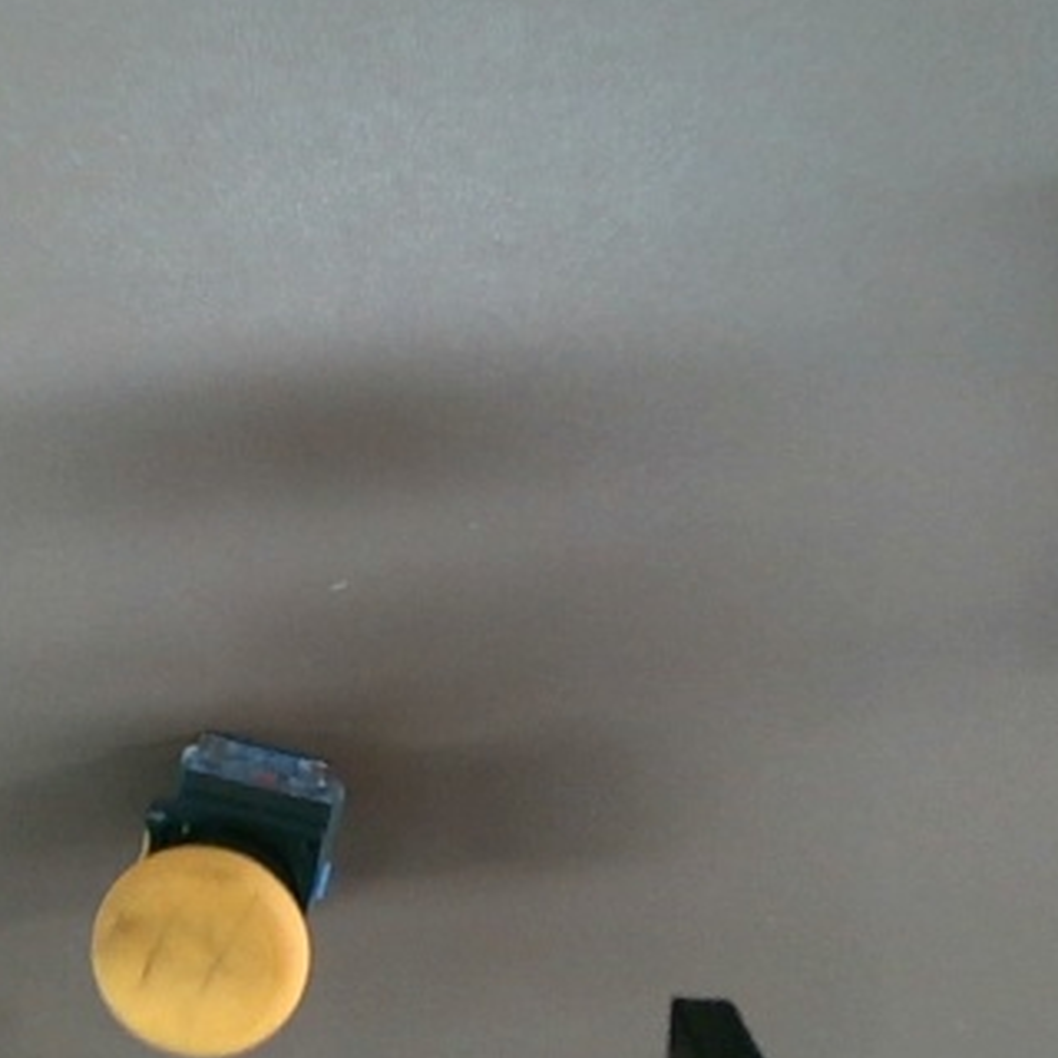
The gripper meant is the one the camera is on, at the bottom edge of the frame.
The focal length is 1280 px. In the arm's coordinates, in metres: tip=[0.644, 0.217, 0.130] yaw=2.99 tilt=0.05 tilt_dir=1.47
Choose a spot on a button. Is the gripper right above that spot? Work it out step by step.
Button: pixel (203, 950)
Going straight down, the gripper lands at: (334, 726)
Gap right in the image ~ -0.022 m
Gap up in the image ~ -0.016 m
Image right, in the arm's axes = (cos(yaw), sin(yaw)) = (cos(2.99), sin(2.99)) = (-0.989, 0.151)
Image up, in the arm's axes = (-sin(yaw), cos(yaw)) = (-0.151, -0.989)
Move = gap right * image right + gap up * image up = -0.022 * (-0.989, 0.151) + (-0.016) * (-0.151, -0.989) = (0.024, 0.013) m
New position = tip + move = (0.644, 0.217) + (0.024, 0.013) = (0.668, 0.230) m
Length of the move = sqrt(0.024**2 + 0.013**2) = 0.027 m
Lined up (within 0.02 m)? 0.027 >= 0.02, so no
